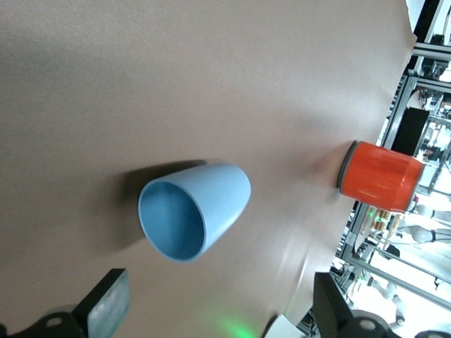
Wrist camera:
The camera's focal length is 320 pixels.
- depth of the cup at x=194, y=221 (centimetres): 32.2
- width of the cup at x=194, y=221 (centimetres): 7.2
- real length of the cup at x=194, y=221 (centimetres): 11.0
